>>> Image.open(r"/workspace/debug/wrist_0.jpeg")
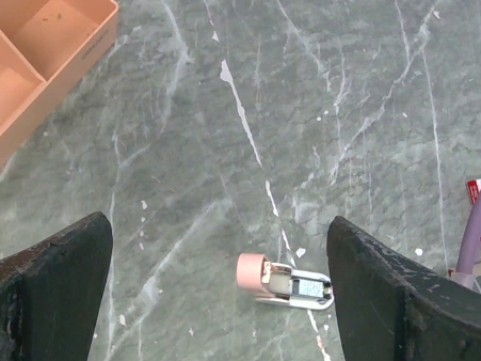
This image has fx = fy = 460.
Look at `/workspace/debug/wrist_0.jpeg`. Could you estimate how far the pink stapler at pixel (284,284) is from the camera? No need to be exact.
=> About 34cm.
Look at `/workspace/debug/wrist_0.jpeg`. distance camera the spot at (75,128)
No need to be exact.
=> Close to 35cm.
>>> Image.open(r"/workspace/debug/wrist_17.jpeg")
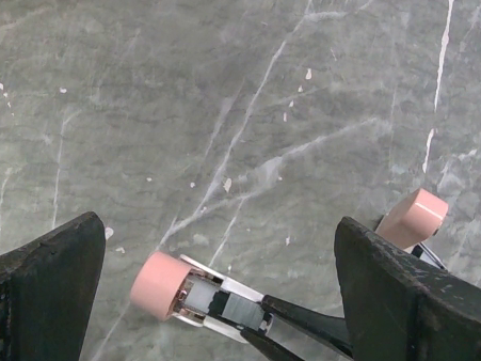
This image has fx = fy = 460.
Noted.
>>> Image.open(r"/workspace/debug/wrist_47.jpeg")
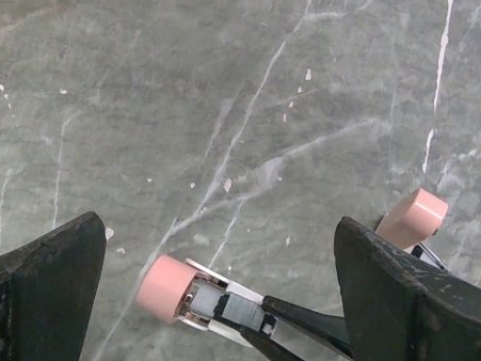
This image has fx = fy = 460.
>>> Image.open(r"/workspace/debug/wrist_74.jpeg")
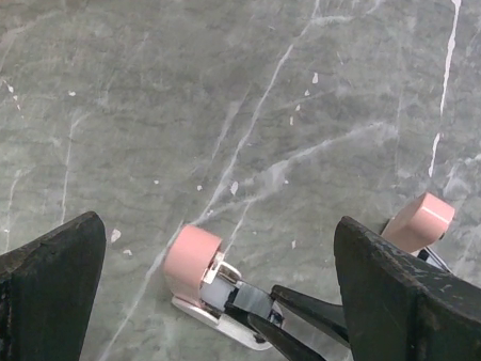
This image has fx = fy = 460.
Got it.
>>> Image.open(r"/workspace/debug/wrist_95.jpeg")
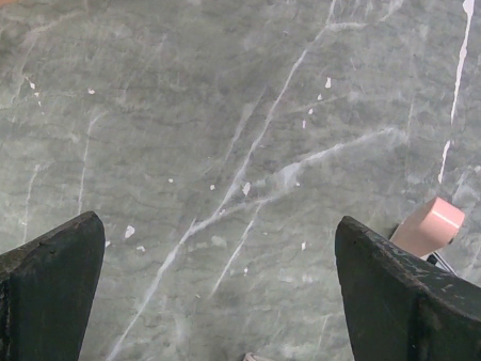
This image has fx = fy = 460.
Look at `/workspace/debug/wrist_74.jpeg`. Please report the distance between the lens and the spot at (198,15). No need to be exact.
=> Around 24cm.
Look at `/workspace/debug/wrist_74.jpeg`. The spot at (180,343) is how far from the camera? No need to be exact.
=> The camera is 24cm from the spot at (180,343).
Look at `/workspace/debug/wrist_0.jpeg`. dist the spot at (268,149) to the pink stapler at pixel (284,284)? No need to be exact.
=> approx 11cm
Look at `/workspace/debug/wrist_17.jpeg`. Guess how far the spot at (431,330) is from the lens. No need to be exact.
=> About 8cm.
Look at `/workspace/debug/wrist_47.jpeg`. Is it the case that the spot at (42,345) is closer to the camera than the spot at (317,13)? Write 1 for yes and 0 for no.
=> 1
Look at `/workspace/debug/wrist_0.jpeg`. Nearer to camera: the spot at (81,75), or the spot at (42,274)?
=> The spot at (42,274).
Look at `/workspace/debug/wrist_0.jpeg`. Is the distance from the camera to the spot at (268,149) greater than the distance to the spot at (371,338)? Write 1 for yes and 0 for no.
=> 1
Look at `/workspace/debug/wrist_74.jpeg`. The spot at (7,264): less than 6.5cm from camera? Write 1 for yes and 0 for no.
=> 0
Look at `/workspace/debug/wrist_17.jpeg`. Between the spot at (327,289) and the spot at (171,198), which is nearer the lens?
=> Pretty sure it's the spot at (171,198).
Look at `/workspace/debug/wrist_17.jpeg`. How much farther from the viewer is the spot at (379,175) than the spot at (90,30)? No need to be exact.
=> About 7cm.
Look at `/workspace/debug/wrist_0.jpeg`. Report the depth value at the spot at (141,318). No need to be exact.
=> Close to 32cm.
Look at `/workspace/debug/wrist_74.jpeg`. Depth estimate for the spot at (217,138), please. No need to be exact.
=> Maybe 25cm.
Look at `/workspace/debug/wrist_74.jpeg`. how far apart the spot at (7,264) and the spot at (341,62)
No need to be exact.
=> Best guess: 23cm.
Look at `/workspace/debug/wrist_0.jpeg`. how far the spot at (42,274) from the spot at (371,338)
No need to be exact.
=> Best guess: 7cm.
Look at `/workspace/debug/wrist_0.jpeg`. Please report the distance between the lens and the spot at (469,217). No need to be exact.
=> That's 40cm.
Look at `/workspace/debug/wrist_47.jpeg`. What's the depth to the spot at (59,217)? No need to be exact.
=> It's about 22cm away.
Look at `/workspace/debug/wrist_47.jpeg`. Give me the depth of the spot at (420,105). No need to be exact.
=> 31cm.
